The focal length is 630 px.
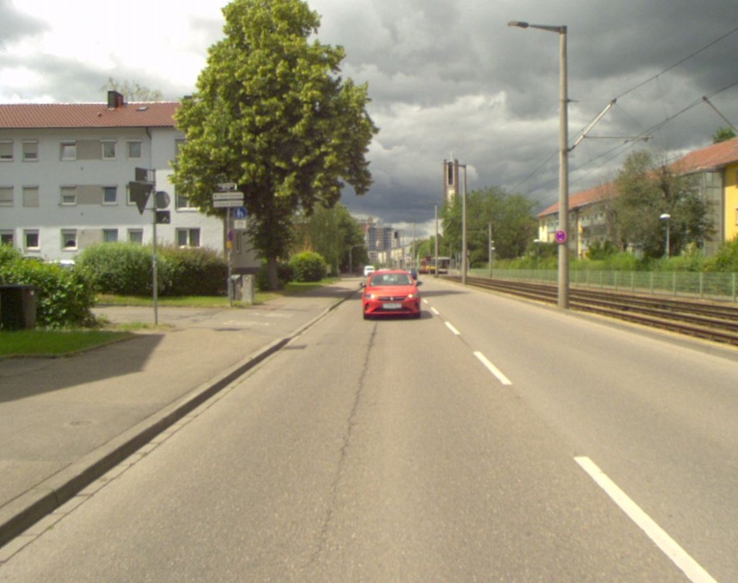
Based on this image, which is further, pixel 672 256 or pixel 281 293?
pixel 672 256

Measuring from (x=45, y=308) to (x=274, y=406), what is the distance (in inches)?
362

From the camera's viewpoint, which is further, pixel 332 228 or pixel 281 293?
pixel 332 228

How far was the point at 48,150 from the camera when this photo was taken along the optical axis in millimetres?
37212

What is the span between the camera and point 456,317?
19.5 meters

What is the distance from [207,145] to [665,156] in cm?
2526

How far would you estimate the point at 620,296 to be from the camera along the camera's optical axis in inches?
1224

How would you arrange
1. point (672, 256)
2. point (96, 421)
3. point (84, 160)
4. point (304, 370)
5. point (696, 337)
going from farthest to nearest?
point (84, 160) > point (672, 256) > point (696, 337) > point (304, 370) > point (96, 421)

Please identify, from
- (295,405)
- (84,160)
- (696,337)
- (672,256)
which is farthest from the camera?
(84,160)

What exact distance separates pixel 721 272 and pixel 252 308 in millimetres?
20898

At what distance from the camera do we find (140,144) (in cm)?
3704

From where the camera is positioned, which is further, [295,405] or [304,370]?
[304,370]

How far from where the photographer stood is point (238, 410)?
7.64 meters

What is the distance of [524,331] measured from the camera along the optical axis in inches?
593

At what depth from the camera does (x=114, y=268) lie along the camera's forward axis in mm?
22240

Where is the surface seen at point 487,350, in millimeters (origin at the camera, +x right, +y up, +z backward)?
(2301, -1115, -11948)

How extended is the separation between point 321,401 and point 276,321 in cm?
1081

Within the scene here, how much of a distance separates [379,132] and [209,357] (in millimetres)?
23970

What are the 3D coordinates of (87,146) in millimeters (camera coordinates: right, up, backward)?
(-16317, 8477, -37074)

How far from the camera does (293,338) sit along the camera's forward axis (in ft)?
48.9

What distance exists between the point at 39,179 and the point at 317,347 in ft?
102

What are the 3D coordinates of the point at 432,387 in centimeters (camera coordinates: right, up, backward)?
(89, -130, -858)

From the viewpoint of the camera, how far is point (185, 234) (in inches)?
1449
